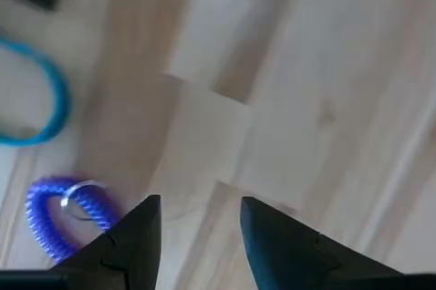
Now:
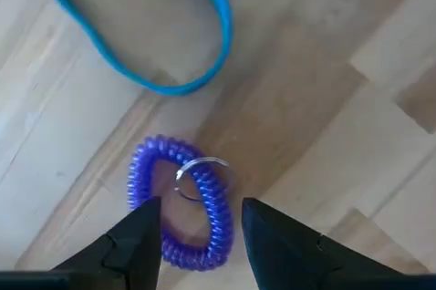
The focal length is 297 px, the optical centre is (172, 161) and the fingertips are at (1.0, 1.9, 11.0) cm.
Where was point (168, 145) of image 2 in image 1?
[52, 182]
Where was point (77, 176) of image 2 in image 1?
out of view
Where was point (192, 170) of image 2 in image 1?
[73, 195]
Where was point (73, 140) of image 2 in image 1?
out of view
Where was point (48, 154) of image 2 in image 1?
out of view
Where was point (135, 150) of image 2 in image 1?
[28, 196]
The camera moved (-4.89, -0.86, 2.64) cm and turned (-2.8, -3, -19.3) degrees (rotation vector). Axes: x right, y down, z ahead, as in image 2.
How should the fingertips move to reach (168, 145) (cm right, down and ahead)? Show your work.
In image 1: (52, 182)
Lens distortion: small
With the camera's turn undone = (52, 182) rotated by (2.8, 3, 19.3) degrees = (72, 130)
Parallax in x = 72 - 168 = -96 px
Pixels from centre = 72 - 172 = -100 px
Depth = (focal length * move right - pixels from centre * move ahead) / parallax = (297 * (-4.89) - (-100) * 2.64) / (-96) = (-1452.33 - (-264)) / (-96) = -1188.33 / (-96) = 12.4 cm
Right of the camera = (x - centre x) * depth / focal length = (168 - 172) * 12.4 / 297 = -0.2 cm
Down from the camera = (y - centre y) * depth / focal length = (145 - 161) * 12.4 / 297 = -0.7 cm
Offset = (right, down, depth) - fingertips = (-0.2, -0.7, 12.4) - (1.0, 1.9, 11.0) = (-1.2, -2.6, 1.4) cm
Would closing now pinch that exact spot? no
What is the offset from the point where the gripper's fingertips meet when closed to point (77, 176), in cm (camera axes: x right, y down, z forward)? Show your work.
In image 1: out of view, so can't triangulate
Depth: about 13.2 cm
Right of the camera = (x - centre x) * depth / focal length = (77 - 172) * 13.2 / 297 = -4.2 cm
Down from the camera = (y - centre y) * depth / focal length = (176 - 161) * 13.2 / 297 = 0.7 cm
Offset = (right, down, depth) - fingertips = (-4.2, 0.7, 13.2) - (1.0, 1.9, 11.0) = (-5.2, -1.2, 2.2) cm
Would closing now pinch that exact spot? no
